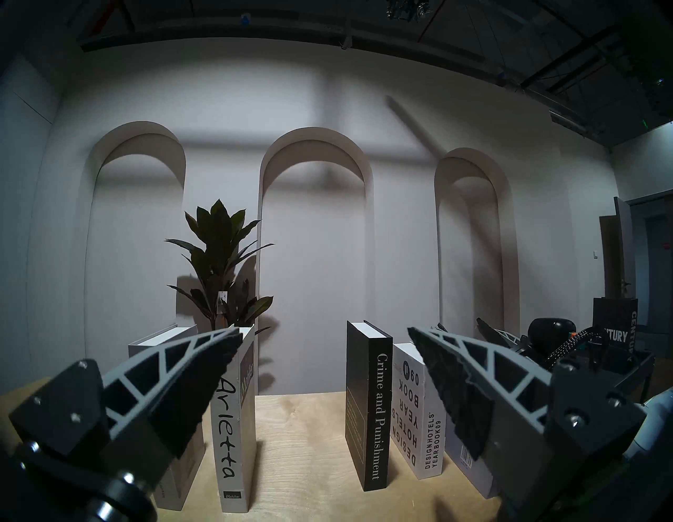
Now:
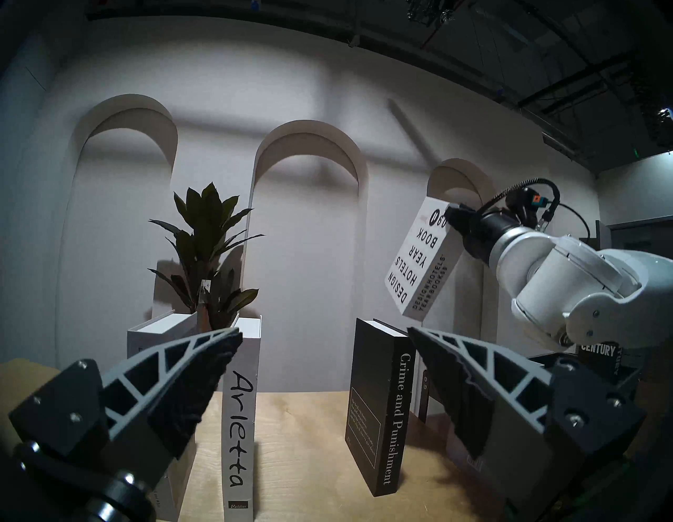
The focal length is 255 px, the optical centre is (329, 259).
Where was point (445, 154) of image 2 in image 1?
[450, 144]
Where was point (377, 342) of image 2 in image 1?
[360, 344]
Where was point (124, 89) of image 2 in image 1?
[129, 117]
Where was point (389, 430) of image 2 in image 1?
[371, 427]
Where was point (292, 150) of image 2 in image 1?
[296, 158]
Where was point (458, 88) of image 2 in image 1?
[456, 76]
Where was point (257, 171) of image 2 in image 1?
[264, 183]
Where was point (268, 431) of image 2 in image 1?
[273, 431]
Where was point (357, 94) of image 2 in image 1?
[354, 96]
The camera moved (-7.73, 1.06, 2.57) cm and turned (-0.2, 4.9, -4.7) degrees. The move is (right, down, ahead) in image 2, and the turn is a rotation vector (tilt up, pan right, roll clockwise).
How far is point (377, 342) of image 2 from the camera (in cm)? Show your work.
Match in image 1: (360, 344)
Lens distortion: small
Corrected for the turn = (360, 344) rotated by (0.2, -4.9, 4.7) degrees = (331, 344)
Disparity in x = 331 - 377 = -46 px
Pixels from centre = 331 - 329 = 2 px
Depth = (focal length · move right - pixels from centre · move ahead) / disparity = (255 · (-7.73) - 2 · 2.57) / (-46) = (-1971.15 - 5.14) / (-46) = -1976.29 / (-46) = 43.0 cm
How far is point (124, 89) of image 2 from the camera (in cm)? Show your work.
Match in image 1: (129, 117)
Lens distortion: too large to triangulate
Depth by eye ≈ 139.1 cm
